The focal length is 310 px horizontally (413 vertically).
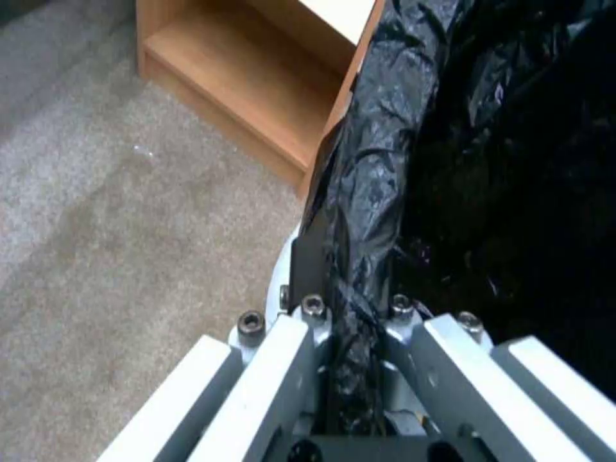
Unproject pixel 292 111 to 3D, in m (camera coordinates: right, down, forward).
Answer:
(-0.031, -0.189, 0.668)

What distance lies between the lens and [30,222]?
46.1 centimetres

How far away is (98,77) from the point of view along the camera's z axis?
615 millimetres

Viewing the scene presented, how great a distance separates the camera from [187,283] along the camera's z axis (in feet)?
1.658

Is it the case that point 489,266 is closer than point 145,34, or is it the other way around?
point 489,266

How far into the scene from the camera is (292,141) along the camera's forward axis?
0.630 m

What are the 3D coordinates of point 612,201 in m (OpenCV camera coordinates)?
(0.165, -0.012, 0.168)

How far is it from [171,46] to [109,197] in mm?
263

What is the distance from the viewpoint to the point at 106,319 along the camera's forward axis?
0.443 metres

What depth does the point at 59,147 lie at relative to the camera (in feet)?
1.727

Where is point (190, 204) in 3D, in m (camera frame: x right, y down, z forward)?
(-0.210, -0.035, 0.568)

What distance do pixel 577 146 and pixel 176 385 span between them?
219 millimetres

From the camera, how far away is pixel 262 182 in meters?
0.648

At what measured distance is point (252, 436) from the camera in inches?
2.30

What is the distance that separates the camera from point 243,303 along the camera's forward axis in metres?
0.525

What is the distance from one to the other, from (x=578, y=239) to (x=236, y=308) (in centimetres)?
44.3

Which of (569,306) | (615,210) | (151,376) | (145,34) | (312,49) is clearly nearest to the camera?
(615,210)

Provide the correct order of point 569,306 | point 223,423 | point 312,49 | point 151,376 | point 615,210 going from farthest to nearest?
point 312,49, point 151,376, point 569,306, point 615,210, point 223,423

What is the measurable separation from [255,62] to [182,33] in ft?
0.507

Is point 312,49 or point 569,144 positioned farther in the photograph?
point 312,49

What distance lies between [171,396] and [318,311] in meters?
0.044

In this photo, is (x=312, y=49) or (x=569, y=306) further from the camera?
(x=312, y=49)

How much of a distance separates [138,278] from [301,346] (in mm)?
479
